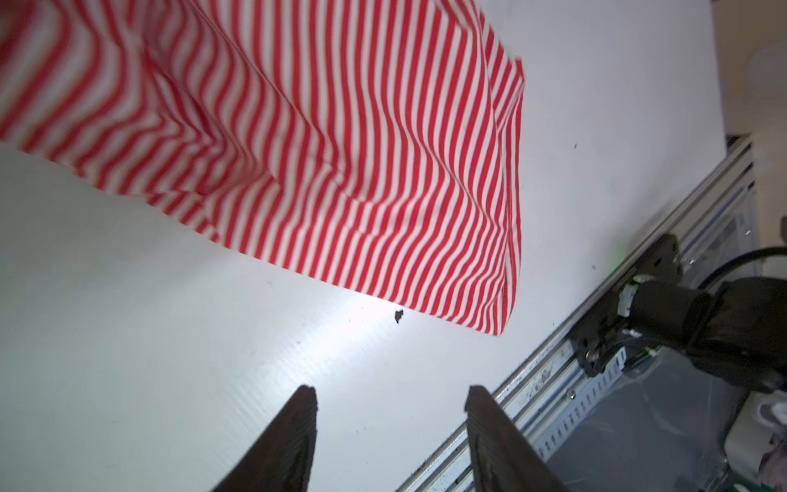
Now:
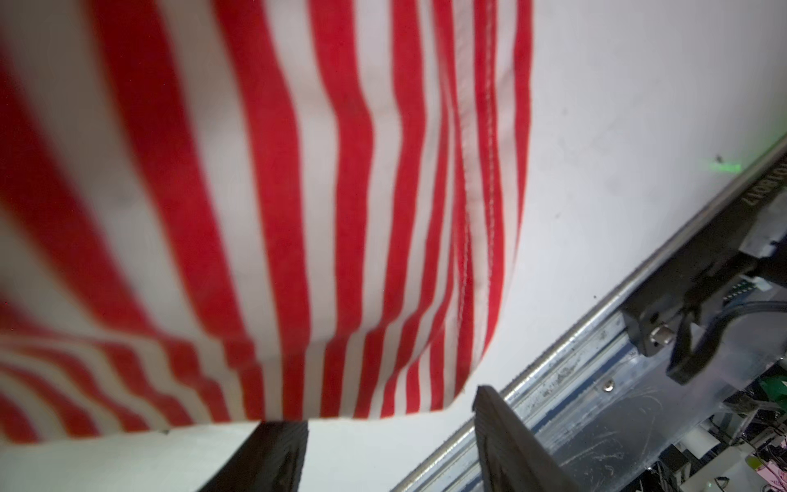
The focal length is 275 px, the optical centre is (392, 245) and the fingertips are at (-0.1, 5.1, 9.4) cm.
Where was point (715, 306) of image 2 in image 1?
[611, 339]
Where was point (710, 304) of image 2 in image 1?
[610, 338]
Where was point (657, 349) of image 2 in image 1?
[595, 371]
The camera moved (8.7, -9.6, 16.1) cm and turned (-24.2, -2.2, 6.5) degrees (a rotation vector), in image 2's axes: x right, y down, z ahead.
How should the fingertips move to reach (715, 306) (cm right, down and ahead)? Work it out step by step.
In image 1: (611, 339)
Lens distortion: small, but non-square pixels can throw off triangulation
Depth ≈ 15.2 cm
Right of the camera ≈ 17.9 cm
Down from the camera ≈ 3.2 cm
Offset = (right, down, depth) - fingertips = (17.9, 3.2, 15.2) - (-0.1, 5.1, 9.4) = (18.0, -1.9, 5.8) cm
Between the fingers? no
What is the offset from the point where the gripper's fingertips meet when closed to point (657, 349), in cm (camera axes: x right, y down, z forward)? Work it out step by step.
In image 1: (595, 371)
Lens distortion: small
With the camera's turn undone = (595, 371) rotated by (24.2, 2.2, -6.5) degrees = (601, 226)
Parallax in y = 226 - 349 = -123 px
Pixels from centre = 226 - 245 = -19 px
Depth = (focal length × move down - pixels from centre × move ahead) / parallax = (275 × (-9.6) - (-19) × 16.1) / (-123) = (-2640 - (-305.9)) / (-123) = -2334.1 / (-123) = 19.0 cm
Right of the camera ≈ 18.3 cm
Down from the camera ≈ 6.7 cm
Offset = (right, down, depth) - fingertips = (18.3, 6.7, 19.0) - (-0.1, 5.1, 9.4) = (18.4, 1.6, 9.6) cm
Between the fingers? no
